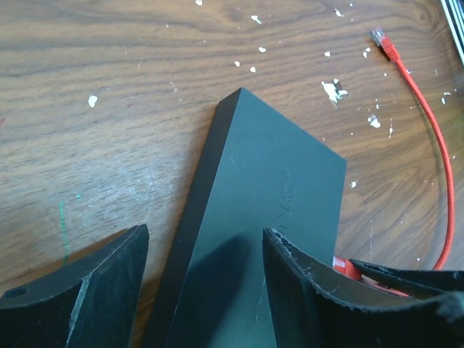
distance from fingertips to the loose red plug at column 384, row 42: 31 centimetres
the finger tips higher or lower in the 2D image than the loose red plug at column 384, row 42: lower
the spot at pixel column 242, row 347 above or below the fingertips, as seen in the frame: below
